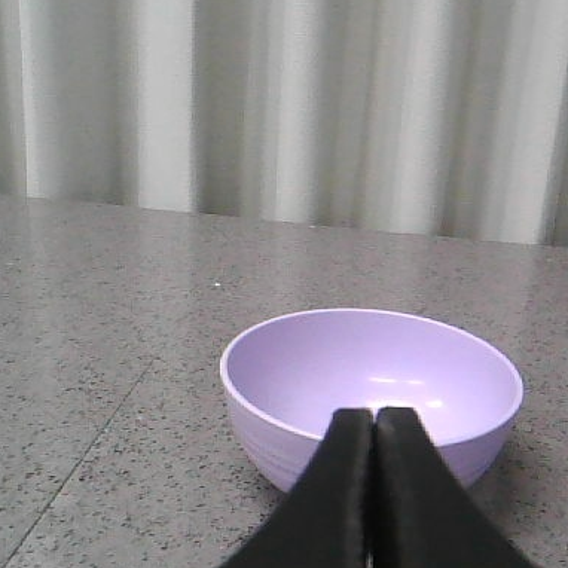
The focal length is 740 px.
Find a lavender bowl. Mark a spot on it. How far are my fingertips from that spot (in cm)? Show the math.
Where the fingertips would meet: pixel (378, 461), depth ≈ 12.0 cm
Lavender bowl: pixel (299, 366), depth ≈ 37.3 cm
Ahead = object depth − fingertip depth = 37.3 − 12.0 = 25.3 cm
Right of the fingertips ≈ -4.0 cm
Down from the fingertips ≈ 1.5 cm
Straight-line distance = √(ahead² + right² + down²) = √(25.3² + (-4.0)² + 1.5²) = 25.7 cm
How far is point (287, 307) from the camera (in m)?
0.544
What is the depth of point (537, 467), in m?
0.368
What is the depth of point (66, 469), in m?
0.334
